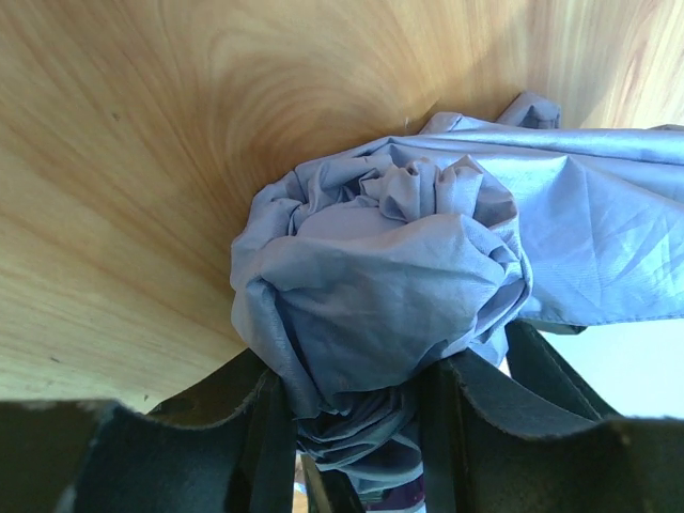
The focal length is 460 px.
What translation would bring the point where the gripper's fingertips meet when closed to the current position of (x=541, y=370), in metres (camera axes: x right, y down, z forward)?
(0.066, 0.023, 0.015)

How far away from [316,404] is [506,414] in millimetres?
50

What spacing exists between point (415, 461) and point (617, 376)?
736 millimetres

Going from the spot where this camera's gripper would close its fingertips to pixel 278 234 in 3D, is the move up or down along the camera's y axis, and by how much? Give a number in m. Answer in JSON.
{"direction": "up", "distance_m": 0.024}

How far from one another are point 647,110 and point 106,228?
1.215 feet

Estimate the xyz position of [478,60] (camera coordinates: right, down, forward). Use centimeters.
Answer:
(4.2, -6.1, 14.1)

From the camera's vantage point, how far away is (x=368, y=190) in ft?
0.373

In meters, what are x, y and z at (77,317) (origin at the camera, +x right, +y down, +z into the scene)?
(-0.054, 0.013, 0.097)

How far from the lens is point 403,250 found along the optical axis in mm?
95

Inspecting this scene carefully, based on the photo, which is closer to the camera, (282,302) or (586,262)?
(282,302)

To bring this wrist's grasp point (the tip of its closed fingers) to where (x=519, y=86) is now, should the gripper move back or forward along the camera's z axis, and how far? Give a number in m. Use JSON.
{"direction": "forward", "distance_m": 0.020}

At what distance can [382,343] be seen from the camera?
103 mm

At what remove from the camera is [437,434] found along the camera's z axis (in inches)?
3.76

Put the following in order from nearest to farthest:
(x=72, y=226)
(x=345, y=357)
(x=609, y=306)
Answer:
(x=72, y=226) → (x=345, y=357) → (x=609, y=306)

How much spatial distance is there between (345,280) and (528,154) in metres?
0.082

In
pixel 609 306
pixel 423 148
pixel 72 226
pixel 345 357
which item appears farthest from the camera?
pixel 609 306

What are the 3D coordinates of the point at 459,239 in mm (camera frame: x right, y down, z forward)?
(25, -3, 97)

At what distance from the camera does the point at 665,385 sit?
68.8 cm

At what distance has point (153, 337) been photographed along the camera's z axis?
0.115m

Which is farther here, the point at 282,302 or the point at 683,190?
the point at 683,190

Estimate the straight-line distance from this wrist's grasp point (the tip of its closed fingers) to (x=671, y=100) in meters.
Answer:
0.370

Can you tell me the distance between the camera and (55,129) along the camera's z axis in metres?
0.074

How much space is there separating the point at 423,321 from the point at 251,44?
0.215 ft

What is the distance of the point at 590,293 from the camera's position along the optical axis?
5.93 inches

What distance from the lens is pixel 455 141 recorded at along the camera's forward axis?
137 millimetres

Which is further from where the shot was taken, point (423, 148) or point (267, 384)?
point (423, 148)
